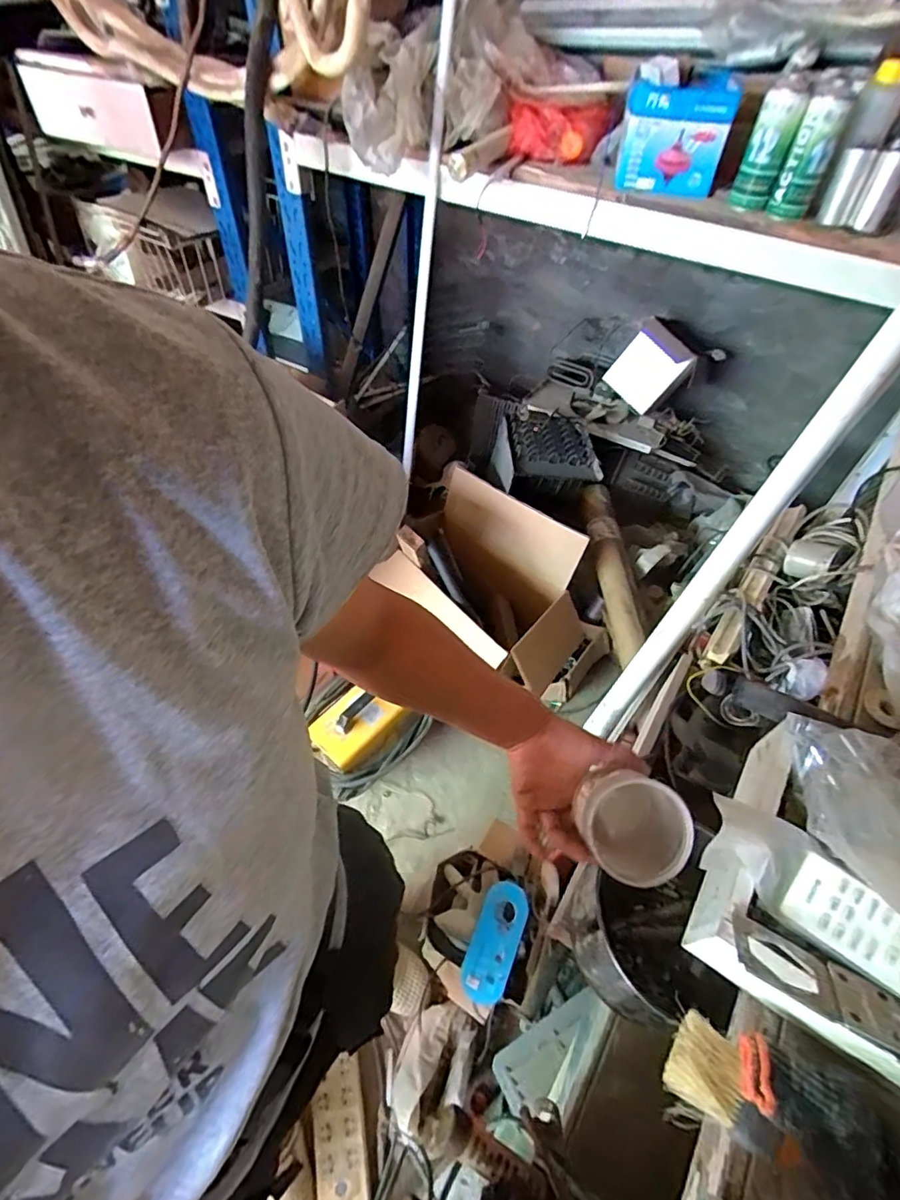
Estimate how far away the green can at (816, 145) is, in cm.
87.1
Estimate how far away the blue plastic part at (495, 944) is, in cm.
90.9
